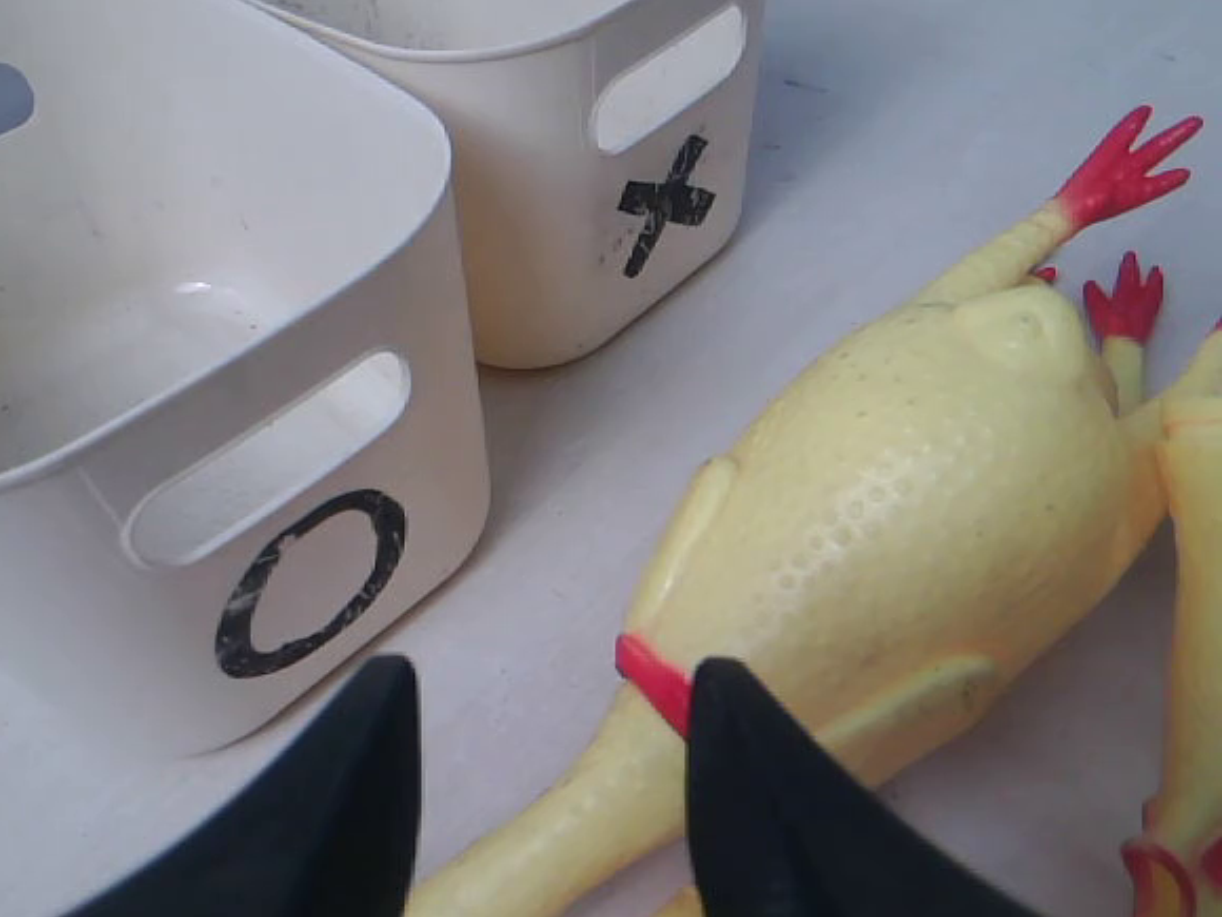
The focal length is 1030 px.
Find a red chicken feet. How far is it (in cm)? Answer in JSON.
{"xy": [1111, 184], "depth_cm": 29.8}
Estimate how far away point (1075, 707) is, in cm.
30.4
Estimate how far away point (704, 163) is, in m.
0.403
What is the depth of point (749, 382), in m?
0.404
